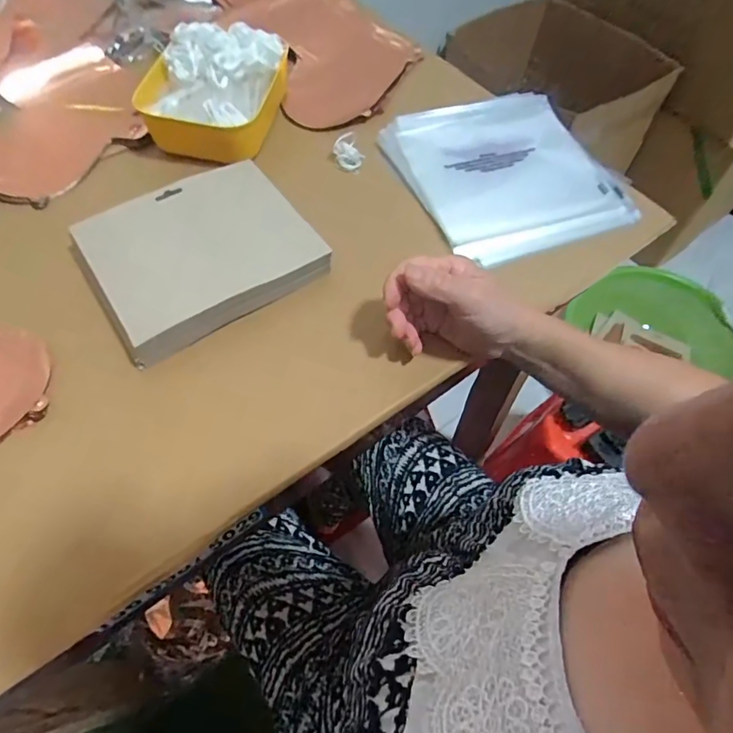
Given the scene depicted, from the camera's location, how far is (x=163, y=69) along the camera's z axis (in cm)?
54.0

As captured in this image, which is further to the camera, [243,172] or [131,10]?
[131,10]

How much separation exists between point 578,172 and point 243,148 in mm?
377

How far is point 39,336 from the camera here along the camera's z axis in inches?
16.55

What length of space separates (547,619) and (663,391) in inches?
11.24

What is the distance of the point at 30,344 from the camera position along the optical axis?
0.418 meters

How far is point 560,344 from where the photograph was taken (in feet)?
1.335

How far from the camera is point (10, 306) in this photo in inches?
17.42

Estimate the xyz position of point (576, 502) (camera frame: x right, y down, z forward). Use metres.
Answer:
(0.125, 0.080, 0.287)

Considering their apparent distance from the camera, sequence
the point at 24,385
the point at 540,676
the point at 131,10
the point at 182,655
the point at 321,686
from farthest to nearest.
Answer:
the point at 182,655 → the point at 131,10 → the point at 321,686 → the point at 24,385 → the point at 540,676

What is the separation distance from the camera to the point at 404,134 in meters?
0.558

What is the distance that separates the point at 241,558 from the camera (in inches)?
21.64

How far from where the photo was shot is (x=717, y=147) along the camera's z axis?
125.0 centimetres

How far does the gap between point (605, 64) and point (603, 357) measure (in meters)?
1.224

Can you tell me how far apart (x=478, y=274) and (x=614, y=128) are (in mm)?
1258

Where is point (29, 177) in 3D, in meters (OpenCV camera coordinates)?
(-0.367, -0.207, 0.527)

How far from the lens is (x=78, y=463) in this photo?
0.385m

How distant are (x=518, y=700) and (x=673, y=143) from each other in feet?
5.649

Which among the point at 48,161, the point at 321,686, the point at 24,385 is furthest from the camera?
the point at 48,161

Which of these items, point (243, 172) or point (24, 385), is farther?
point (243, 172)

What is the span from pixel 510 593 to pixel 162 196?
1.508ft

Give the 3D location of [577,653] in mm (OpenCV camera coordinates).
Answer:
(84, 114, 194)

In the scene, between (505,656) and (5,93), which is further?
(5,93)
